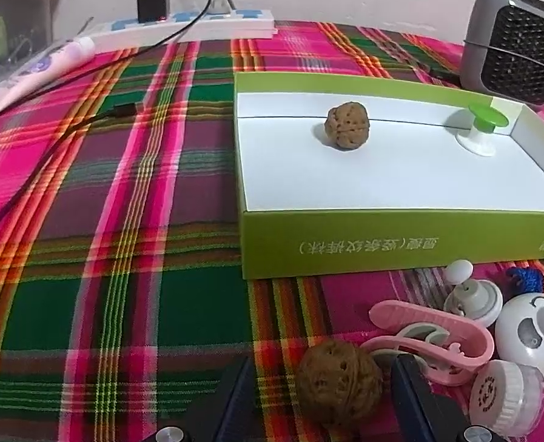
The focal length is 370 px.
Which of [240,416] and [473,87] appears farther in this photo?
[473,87]

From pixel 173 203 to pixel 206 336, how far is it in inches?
3.08

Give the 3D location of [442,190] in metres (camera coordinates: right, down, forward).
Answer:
(0.100, -0.020, 0.205)

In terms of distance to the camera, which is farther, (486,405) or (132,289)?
(132,289)

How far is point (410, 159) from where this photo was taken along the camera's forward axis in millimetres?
226

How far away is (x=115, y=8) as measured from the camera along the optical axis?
1.641ft

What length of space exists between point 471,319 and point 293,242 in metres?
0.073

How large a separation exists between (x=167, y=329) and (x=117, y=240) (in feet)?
0.187

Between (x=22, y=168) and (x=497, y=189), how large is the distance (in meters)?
0.317

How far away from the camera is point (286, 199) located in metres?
0.189

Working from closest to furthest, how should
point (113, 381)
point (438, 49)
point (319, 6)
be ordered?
point (113, 381)
point (438, 49)
point (319, 6)

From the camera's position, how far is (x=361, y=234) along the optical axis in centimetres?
13.7

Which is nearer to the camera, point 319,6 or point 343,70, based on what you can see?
point 343,70

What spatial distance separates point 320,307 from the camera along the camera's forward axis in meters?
0.143

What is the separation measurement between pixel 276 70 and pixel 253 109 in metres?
0.107

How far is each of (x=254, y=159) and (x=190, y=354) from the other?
12.2 cm

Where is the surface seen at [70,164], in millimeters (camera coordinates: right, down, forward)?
(-131, -40, 215)

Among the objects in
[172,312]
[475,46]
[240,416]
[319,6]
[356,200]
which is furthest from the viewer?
[319,6]

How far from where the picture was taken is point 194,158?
0.215m

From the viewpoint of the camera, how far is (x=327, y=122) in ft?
0.727

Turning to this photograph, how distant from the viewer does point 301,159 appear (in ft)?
0.711

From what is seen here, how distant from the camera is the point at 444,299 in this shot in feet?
0.485

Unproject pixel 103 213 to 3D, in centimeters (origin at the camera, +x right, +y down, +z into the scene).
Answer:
(-8.8, -0.6, 18.1)
